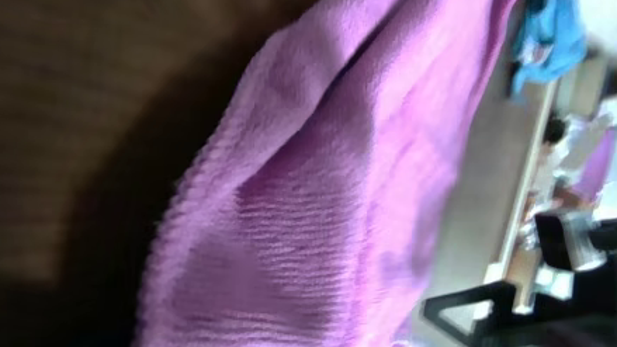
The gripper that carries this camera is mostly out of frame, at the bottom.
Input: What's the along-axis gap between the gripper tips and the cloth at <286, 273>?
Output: 0.6in.
